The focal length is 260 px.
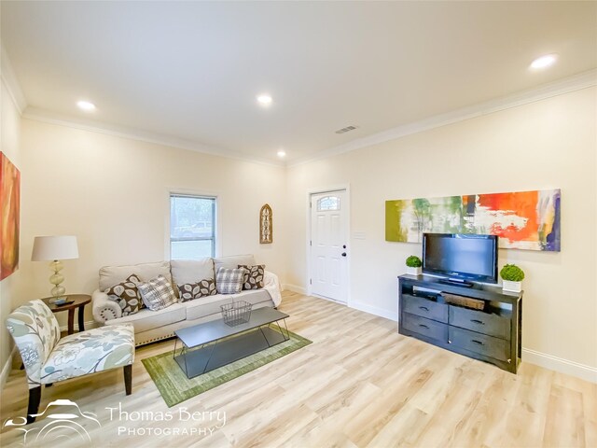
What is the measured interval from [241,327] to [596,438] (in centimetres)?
282

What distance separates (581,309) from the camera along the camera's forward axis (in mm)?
2428

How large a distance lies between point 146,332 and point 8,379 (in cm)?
111

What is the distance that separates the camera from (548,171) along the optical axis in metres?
2.59

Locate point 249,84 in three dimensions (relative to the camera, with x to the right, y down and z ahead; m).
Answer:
(-0.48, -1.37, 2.52)

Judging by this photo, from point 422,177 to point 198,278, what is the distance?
11.6 ft

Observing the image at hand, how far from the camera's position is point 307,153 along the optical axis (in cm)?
492

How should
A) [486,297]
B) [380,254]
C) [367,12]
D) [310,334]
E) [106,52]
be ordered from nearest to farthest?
[367,12] → [106,52] → [486,297] → [310,334] → [380,254]

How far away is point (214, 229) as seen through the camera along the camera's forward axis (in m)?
4.58

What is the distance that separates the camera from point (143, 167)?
3787mm

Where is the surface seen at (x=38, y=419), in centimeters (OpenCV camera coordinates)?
(-191, 144, 189)

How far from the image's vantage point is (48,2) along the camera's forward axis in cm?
160

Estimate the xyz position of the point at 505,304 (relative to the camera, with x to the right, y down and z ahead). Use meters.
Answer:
(2.24, 0.87, 2.78)

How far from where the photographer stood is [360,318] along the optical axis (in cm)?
387

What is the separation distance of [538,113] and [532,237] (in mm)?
1276

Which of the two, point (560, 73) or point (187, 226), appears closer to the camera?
point (560, 73)

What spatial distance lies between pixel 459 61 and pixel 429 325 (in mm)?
2734

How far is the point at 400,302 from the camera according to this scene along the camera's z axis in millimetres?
3328

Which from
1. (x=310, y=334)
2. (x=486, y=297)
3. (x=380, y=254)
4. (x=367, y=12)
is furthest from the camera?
(x=380, y=254)

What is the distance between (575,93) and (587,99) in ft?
0.37

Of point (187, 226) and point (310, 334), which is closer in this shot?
point (310, 334)

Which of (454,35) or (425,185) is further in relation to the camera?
(425,185)

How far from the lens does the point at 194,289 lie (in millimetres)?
3627
